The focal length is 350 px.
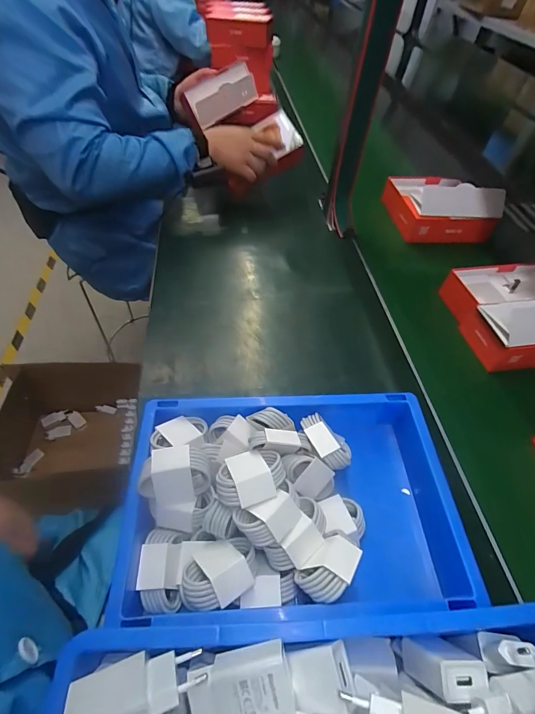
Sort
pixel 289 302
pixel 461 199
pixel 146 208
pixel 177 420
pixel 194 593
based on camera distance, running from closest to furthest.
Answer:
pixel 194 593, pixel 177 420, pixel 289 302, pixel 461 199, pixel 146 208

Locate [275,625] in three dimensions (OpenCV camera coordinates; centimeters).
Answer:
(0.6, 19.2, 25.0)

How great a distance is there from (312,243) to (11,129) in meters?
0.550

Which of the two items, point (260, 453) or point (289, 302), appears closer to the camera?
point (260, 453)

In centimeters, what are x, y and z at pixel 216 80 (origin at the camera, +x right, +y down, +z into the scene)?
(-12.1, -65.6, 82.9)

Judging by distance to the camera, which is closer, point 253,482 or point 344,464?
point 253,482

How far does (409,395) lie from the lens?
1.315ft

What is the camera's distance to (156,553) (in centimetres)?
31.9

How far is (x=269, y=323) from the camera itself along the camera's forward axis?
0.570 meters

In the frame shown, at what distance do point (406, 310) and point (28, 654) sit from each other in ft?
2.443

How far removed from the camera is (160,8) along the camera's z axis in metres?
1.186

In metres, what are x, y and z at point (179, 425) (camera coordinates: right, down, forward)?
(-0.096, 0.076, 0.384)

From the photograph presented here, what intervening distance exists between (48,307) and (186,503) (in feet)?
5.154

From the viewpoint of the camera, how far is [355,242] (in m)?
0.707

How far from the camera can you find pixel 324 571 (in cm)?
29.1

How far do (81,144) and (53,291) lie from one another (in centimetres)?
122.0

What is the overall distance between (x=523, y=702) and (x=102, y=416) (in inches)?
43.85

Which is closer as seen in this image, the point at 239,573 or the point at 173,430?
the point at 239,573

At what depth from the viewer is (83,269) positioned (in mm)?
882

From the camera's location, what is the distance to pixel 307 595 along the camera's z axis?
0.945 ft

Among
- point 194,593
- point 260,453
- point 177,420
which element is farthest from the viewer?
point 177,420

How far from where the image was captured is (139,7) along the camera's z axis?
1209 mm

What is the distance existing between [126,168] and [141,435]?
488 millimetres
